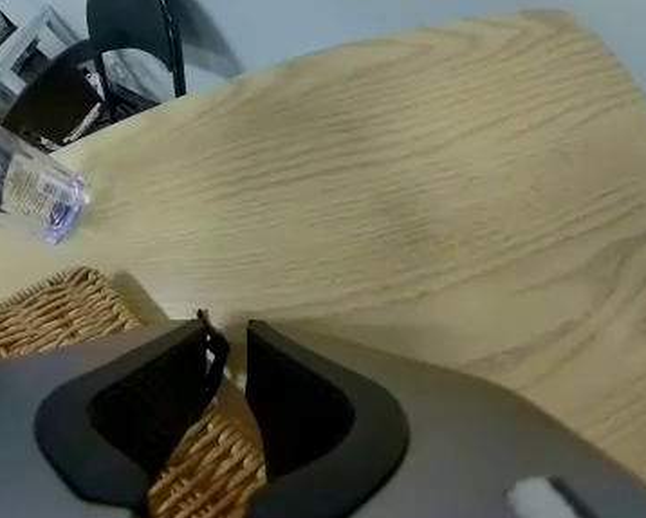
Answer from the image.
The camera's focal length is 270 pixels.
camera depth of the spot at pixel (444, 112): 0.128 meters
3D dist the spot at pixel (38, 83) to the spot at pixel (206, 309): 0.919 meters
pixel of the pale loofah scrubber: Pale loofah scrubber not found
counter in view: Yes
